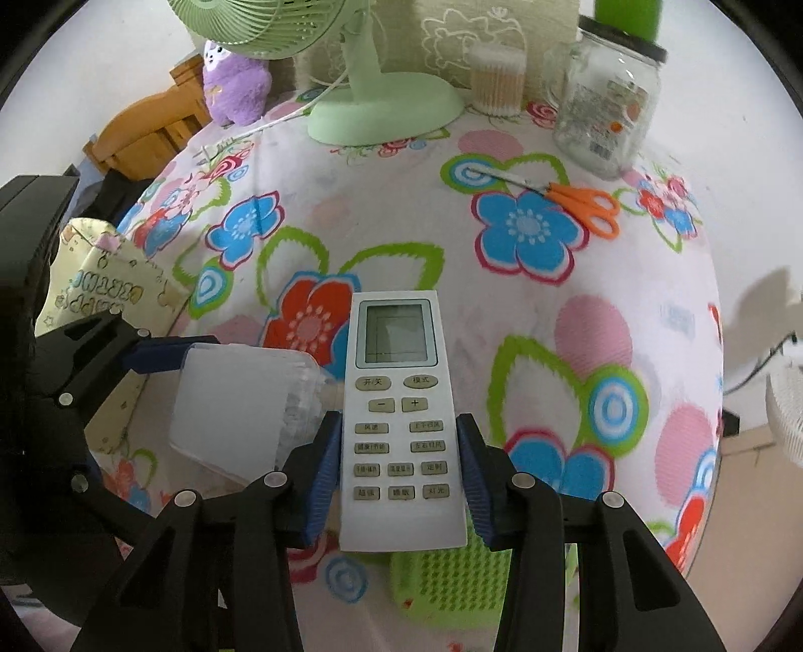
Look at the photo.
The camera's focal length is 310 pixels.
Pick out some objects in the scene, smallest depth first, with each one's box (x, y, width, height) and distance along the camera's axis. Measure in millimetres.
1. clear plastic container: [169, 344, 173, 140], 110 mm
2. orange scissors: [469, 164, 152, 76], 183 mm

